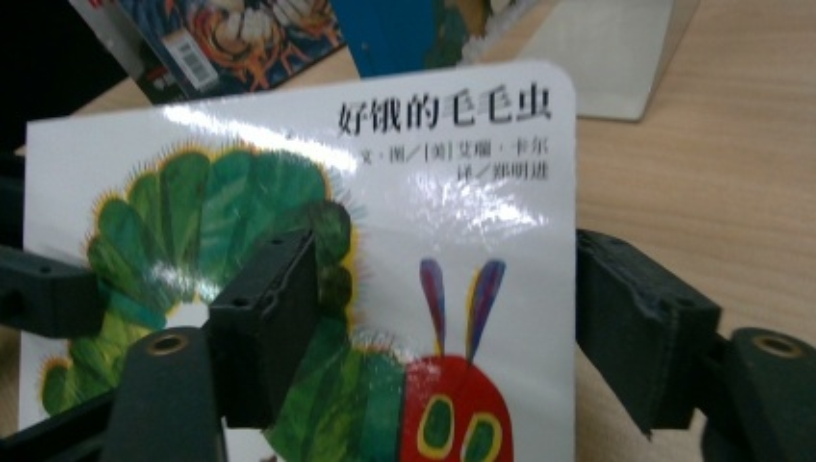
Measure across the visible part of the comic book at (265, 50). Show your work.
Actual size ≈ 13.4 cm
Edge pixels: (154, 50), (333, 50)
Apparent size = 333 - 154 = 179 px
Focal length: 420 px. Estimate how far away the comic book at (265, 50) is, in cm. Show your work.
Depth = focal length × actual size / apparent size = 420 × 13.4 / 179 = 31.4 cm
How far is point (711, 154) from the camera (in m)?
0.17
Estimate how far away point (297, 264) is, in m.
0.08
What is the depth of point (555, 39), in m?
0.26
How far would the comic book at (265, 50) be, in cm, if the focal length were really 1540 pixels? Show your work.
Depth = focal length × actual size / apparent size = 1540 × 13.4 / 179 = 115.3 cm
